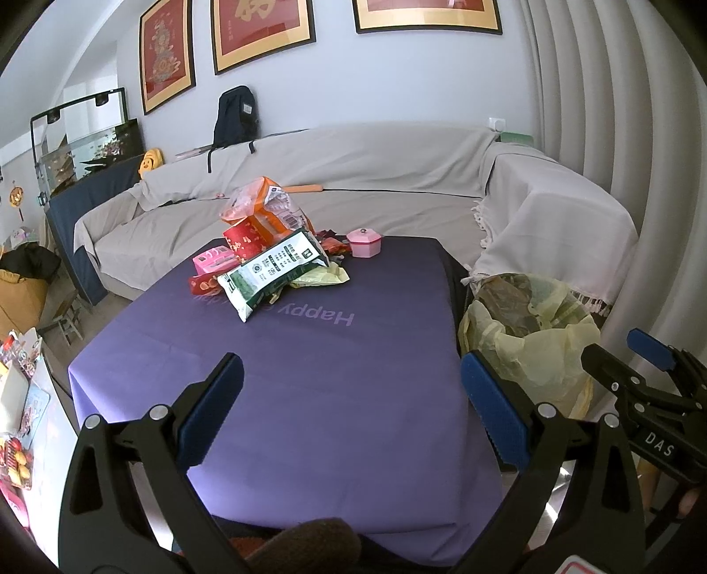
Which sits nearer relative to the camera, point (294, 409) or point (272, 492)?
point (272, 492)

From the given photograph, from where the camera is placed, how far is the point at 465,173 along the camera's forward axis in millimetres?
931

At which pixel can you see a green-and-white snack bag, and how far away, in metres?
(274, 270), 0.393 metres

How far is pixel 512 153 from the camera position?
70.9 centimetres

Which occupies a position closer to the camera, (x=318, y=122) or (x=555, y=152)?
(x=555, y=152)

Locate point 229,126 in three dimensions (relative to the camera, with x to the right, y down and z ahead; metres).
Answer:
(-0.666, -0.859, 1.217)

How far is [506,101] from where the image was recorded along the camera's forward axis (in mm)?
896

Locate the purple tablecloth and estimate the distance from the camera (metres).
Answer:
[309,398], 0.254 metres

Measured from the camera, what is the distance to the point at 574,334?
25.6 centimetres

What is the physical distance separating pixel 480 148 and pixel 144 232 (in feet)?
5.057

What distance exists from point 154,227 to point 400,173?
1.162m

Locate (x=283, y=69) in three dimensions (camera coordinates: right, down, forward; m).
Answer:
(-0.358, -1.144, 1.103)

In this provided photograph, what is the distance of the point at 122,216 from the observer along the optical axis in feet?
4.522

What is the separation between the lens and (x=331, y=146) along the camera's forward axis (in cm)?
106.9

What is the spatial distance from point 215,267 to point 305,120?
116.1 centimetres

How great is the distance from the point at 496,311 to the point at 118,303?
2.067 metres

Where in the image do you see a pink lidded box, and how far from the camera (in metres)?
(363, 243), 0.500 metres

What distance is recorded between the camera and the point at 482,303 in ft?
1.212

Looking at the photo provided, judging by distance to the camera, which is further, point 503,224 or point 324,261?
point 503,224

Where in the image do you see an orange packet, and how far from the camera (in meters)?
(265, 208), 0.406 meters

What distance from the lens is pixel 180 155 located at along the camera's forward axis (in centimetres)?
137.2
